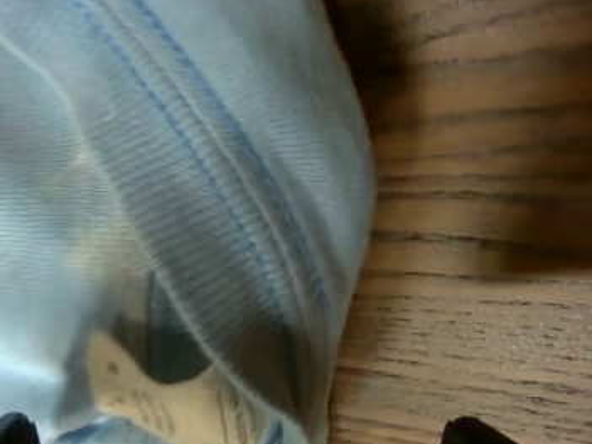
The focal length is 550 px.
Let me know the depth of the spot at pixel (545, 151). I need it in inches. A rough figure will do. 4 inches.
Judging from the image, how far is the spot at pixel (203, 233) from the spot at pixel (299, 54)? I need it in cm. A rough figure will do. 3 centimeters.
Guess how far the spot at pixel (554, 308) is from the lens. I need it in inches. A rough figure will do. 4 inches.
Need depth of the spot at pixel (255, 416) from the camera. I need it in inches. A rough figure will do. 3 inches.
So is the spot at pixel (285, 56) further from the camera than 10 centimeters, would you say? No.
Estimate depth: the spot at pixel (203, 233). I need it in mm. 76 millimeters.
